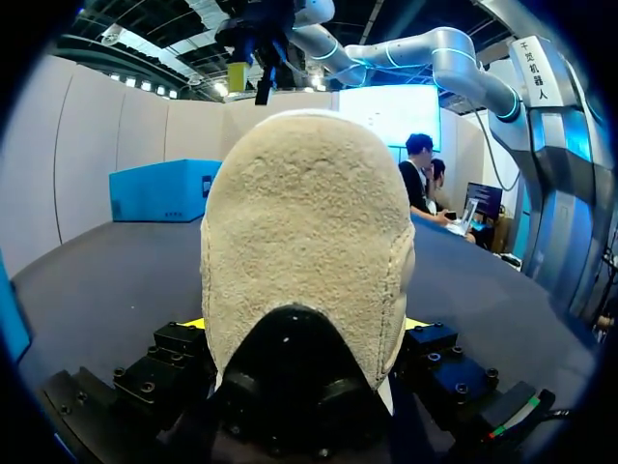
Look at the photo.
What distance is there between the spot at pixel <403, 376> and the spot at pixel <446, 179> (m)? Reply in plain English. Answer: I'd say 2.67 meters.
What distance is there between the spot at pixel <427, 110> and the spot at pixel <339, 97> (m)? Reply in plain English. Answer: I'd say 0.96 meters.
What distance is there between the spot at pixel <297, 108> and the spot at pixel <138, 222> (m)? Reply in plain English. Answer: I'd say 2.30 meters.
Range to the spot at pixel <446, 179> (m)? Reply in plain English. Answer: Roughly 2.01 meters from the viewpoint.
